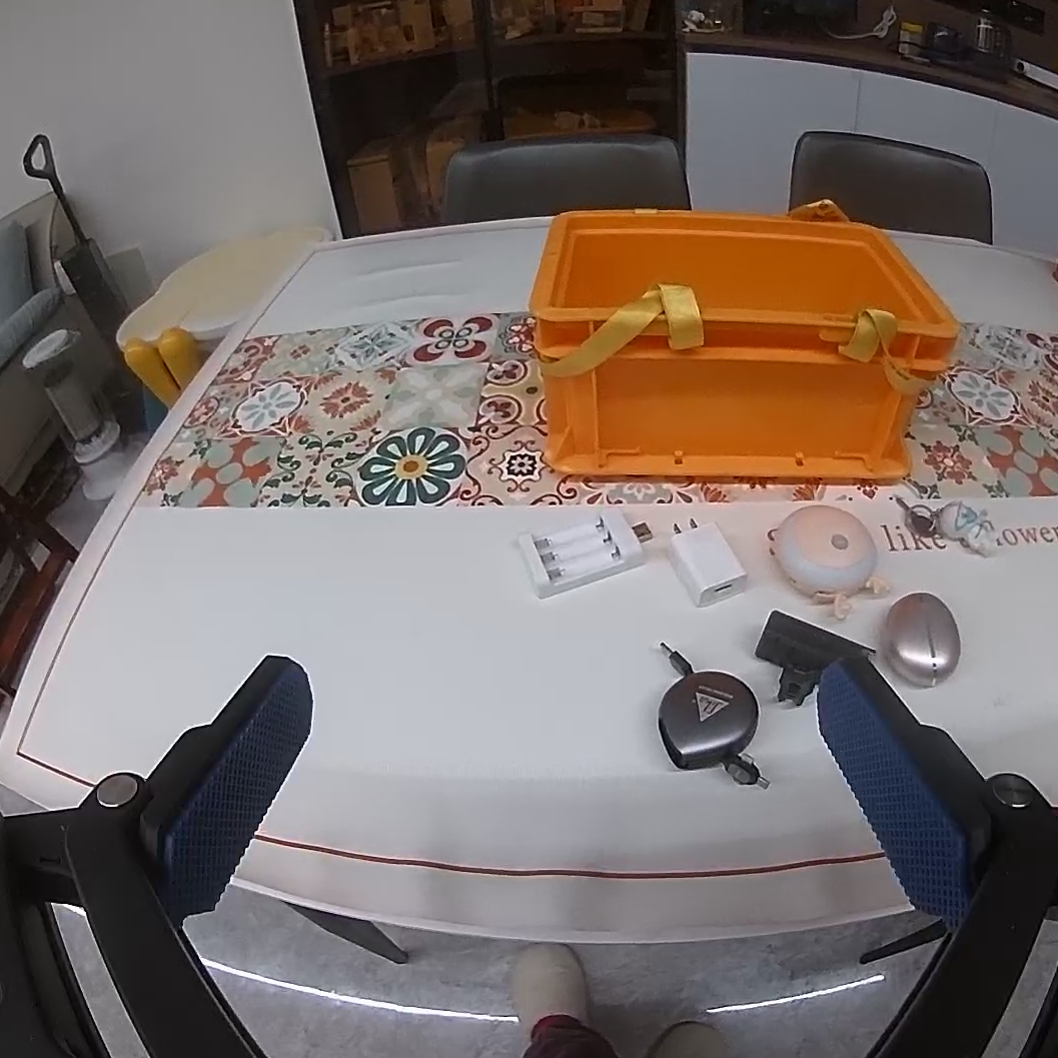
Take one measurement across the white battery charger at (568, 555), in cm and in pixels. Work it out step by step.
Real size ≈ 7.7 cm
Opposite edges: (528, 568), (638, 535)
Apparent size = sqrt((638 - 528)^2 + (568 - 535)^2) = 115 px
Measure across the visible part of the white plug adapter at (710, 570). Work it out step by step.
Real size ≈ 5.0 cm
Opposite edges: (690, 530), (724, 598)
Apparent size = sqrt((724 - 690)^2 + (598 - 530)^2) = 76 px
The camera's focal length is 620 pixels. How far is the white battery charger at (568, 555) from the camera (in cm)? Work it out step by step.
Depth = focal length * real size / apparent size = 620 * 7.7 / 115 = 41.5 cm
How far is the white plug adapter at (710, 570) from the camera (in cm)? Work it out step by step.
Depth = focal length * real size / apparent size = 620 * 5.0 / 76 = 40.8 cm
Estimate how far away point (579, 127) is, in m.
1.303
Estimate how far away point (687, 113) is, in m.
1.106
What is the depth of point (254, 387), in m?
0.610
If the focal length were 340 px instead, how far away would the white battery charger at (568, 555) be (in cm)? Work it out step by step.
Depth = focal length * real size / apparent size = 340 * 7.7 / 115 = 22.8 cm
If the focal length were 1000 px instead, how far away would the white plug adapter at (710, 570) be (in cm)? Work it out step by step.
Depth = focal length * real size / apparent size = 1000 * 5.0 / 76 = 65.8 cm
